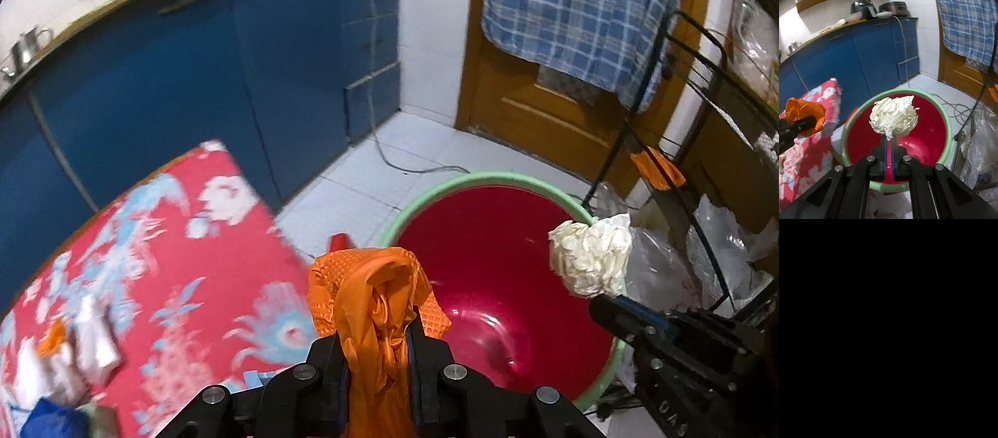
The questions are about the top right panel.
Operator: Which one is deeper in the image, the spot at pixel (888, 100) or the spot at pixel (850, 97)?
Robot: The spot at pixel (850, 97).
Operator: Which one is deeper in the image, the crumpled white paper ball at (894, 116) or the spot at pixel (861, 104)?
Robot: The spot at pixel (861, 104).
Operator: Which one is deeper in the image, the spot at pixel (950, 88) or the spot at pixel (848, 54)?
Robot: The spot at pixel (950, 88).
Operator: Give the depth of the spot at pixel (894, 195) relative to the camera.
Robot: About 46.9 centimetres.
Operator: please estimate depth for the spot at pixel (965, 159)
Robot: About 44.2 centimetres.
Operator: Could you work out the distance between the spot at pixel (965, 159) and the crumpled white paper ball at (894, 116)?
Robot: About 64.2 centimetres.
